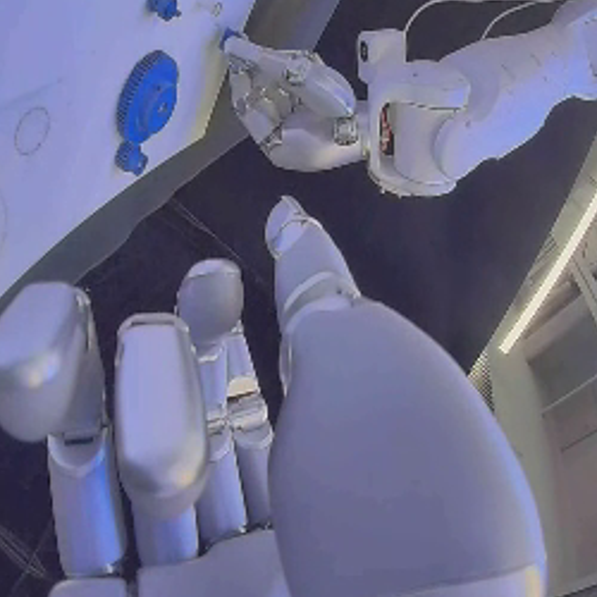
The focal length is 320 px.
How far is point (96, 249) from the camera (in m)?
0.275
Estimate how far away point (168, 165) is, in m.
0.333
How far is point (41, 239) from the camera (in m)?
0.180
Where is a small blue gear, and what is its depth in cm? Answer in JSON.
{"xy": [146, 103], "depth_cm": 19.4}
